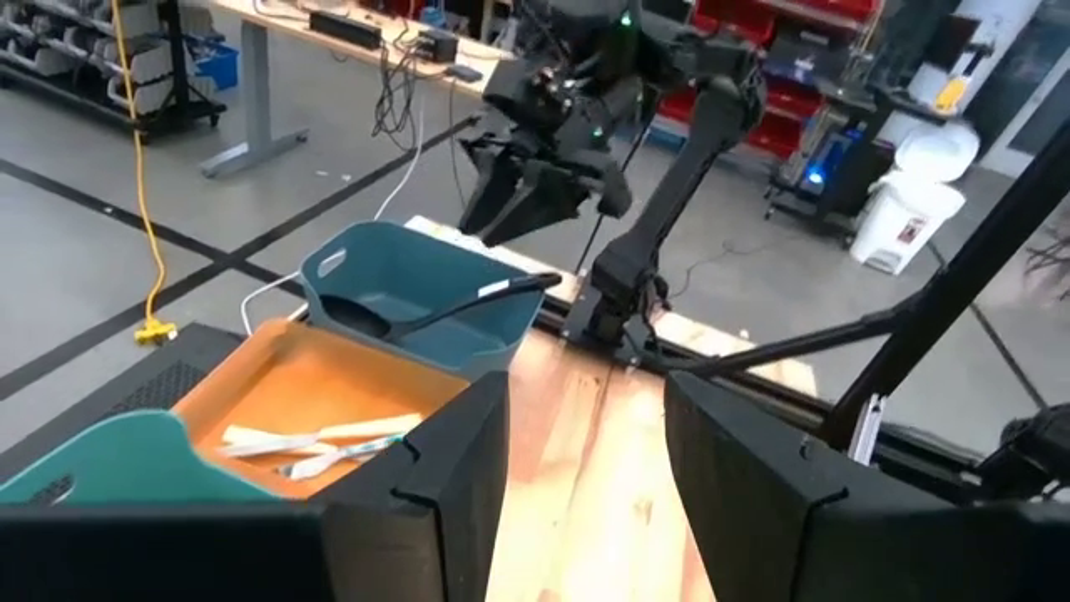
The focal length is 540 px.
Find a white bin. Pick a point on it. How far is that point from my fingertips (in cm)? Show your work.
Where the fingertips would meet: pixel (589, 400), depth ≈ 11.0 cm
White bin: pixel (912, 206), depth ≈ 336.3 cm
Forward = object depth − fingertip depth = 336.3 − 11.0 = 325.3 cm
Right of the fingertips ≈ 232.8 cm
Down from the fingertips ≈ -64.2 cm
Total distance = √(forward² + right² + down²) = √(325.3² + 232.8² + (-64.2)²) = 405.1 cm
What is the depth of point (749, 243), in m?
3.504
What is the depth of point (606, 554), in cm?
56.2
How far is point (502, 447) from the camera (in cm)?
9.6
